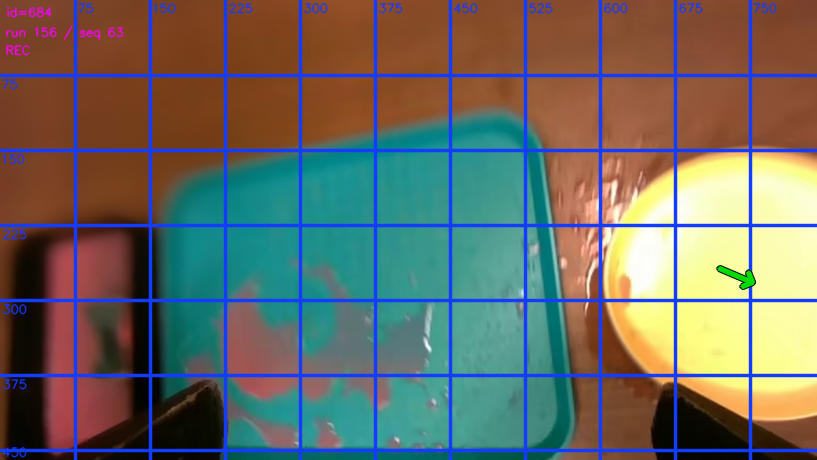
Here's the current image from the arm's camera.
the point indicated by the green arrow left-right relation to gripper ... right
